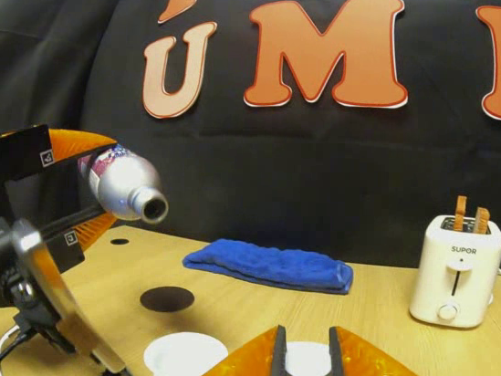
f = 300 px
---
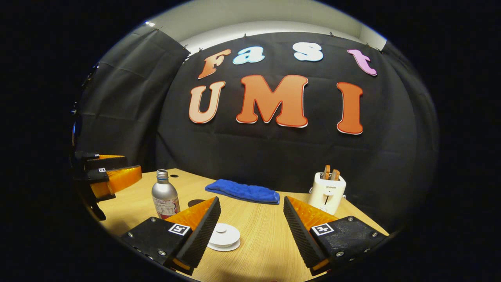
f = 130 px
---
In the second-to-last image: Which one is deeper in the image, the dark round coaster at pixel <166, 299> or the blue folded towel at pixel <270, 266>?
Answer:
The blue folded towel
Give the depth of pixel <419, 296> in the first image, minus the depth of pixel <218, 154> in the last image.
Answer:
-38.1cm
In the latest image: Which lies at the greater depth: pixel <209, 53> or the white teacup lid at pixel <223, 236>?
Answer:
Pixel <209, 53>
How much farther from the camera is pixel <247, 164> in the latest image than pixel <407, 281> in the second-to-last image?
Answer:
16.4cm
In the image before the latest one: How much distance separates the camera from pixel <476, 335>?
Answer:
25.9cm
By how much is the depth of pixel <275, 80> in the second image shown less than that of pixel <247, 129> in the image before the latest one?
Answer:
11.7cm
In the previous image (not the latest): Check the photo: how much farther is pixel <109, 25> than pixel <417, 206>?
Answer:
47.3cm
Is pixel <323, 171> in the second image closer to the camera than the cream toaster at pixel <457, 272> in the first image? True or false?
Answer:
False
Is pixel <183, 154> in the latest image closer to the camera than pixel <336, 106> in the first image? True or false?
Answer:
False
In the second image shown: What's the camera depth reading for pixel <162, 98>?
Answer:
82.1cm
